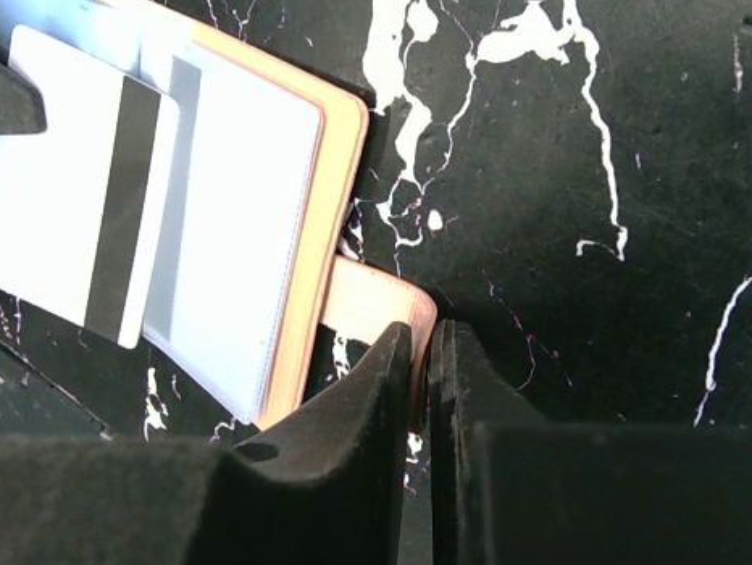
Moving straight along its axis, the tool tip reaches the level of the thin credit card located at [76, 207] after 5.2 centimeters.
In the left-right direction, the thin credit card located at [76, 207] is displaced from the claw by 10.5 centimeters left.
